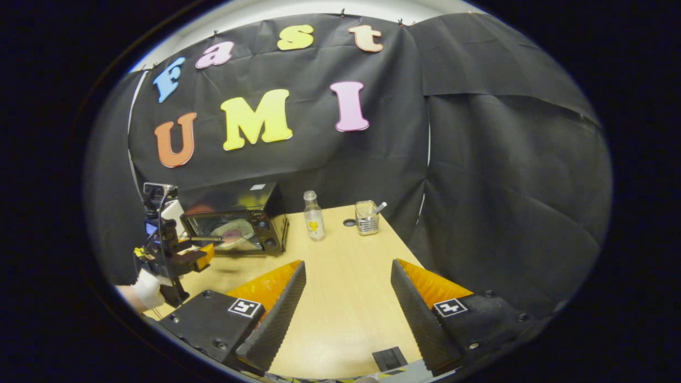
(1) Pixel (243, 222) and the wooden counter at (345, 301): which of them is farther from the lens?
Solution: Pixel (243, 222)
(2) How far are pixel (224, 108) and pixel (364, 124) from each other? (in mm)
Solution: Approx. 708 mm
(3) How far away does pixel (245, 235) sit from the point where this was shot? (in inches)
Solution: Approx. 20 in
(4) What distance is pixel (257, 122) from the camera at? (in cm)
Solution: Approx. 71 cm
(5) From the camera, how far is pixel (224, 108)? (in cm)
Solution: Approx. 64 cm
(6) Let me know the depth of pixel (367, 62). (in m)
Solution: Approx. 0.67 m
